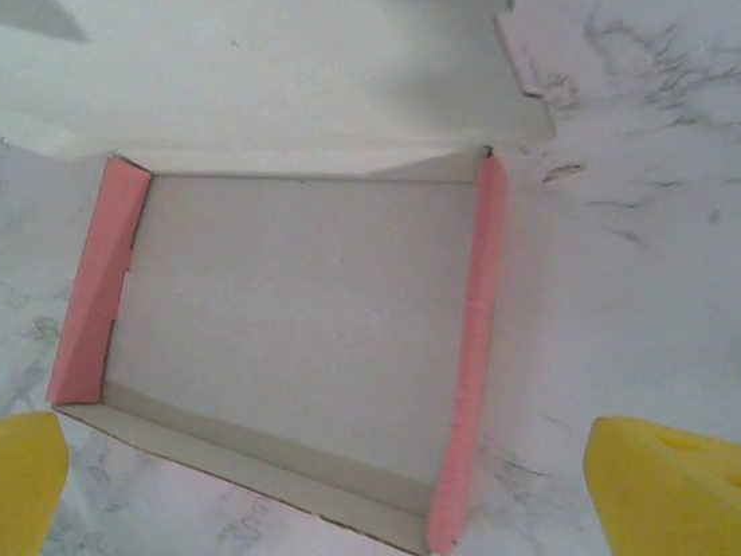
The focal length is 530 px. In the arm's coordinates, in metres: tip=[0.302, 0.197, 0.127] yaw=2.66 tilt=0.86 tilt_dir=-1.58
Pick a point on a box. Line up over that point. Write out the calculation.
Box: pixel (275, 340)
Where the gripper would land: (456, 428)
Gap right in the picture ≈ -0.085 m
Gap up in the picture ≈ 0.036 m
Picture right, in the arm's axes = (cos(yaw), sin(yaw)) = (cos(2.66), sin(2.66)) = (-0.886, 0.463)
Picture up, in the arm's axes = (-sin(yaw), cos(yaw)) = (-0.463, -0.886)
Move = gap right × picture right + gap up × picture up = -0.085 × (-0.886, 0.463) + 0.036 × (-0.463, -0.886) = (0.059, -0.071) m
New position = tip + move = (0.302, 0.197) + (0.059, -0.071) = (0.361, 0.126) m
Distance to move = √(0.059² + (-0.071)²) = 0.092 m
Lined up before the move (within 0.02 m)? 0.092 ≥ 0.02, so no
